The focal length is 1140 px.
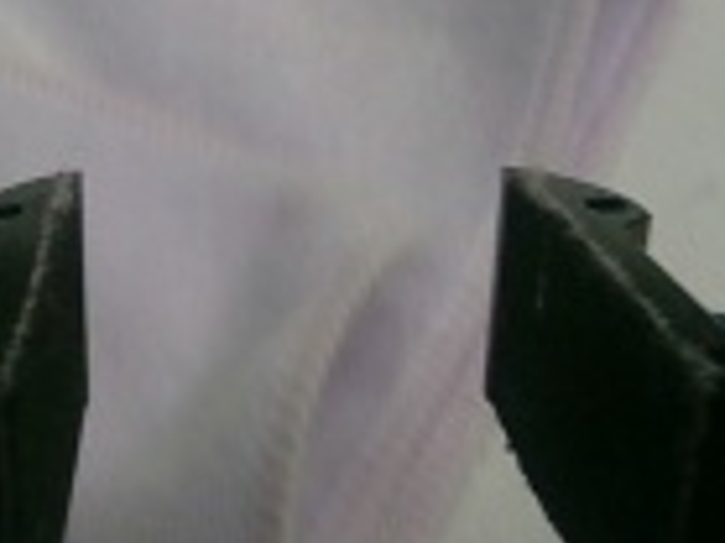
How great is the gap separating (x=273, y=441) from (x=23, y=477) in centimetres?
6.4

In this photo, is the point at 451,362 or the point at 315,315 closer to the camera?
the point at 315,315

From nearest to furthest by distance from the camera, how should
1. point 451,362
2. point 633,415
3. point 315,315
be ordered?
point 633,415, point 315,315, point 451,362

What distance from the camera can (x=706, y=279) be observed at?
0.178 meters

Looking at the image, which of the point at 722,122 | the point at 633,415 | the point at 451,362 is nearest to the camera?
the point at 633,415

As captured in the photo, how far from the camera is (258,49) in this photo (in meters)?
0.180

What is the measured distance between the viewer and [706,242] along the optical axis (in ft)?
0.598

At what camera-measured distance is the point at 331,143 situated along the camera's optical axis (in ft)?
0.567

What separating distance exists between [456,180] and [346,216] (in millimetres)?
24

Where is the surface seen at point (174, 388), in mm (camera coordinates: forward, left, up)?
(149, 25, -16)

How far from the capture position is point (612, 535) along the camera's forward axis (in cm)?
8.6

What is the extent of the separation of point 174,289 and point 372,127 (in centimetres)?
4.1

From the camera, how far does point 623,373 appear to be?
8.5 cm

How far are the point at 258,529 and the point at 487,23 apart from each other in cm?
9.4

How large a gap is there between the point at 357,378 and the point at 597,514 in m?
0.071

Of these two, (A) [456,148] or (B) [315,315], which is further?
(A) [456,148]

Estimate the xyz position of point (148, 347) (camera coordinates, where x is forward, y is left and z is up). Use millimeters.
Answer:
(155, 30, -10)

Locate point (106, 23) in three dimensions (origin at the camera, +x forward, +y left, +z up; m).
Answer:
(0.185, 0.043, 0.042)

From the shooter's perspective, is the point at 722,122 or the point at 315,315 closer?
the point at 315,315

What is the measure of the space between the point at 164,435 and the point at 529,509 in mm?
50

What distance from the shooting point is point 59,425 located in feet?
0.277

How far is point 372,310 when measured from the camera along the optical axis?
162 mm

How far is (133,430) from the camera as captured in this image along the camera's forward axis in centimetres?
14.9
